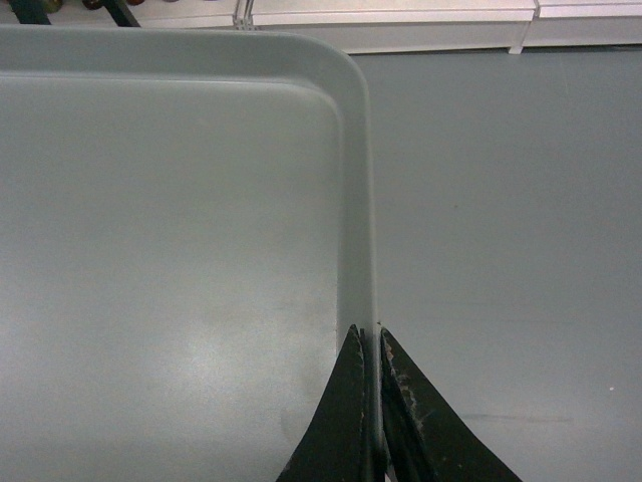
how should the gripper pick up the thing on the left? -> pinch it by its raised rim and lift slowly so it stays level.
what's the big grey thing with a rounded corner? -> it looks like a shallow plastic tray.
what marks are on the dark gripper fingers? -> pale scuffs and scratches
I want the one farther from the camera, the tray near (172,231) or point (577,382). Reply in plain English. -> Point (577,382), it's more distant.
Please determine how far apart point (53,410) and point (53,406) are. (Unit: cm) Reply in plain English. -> The distance is about 0.1 cm.
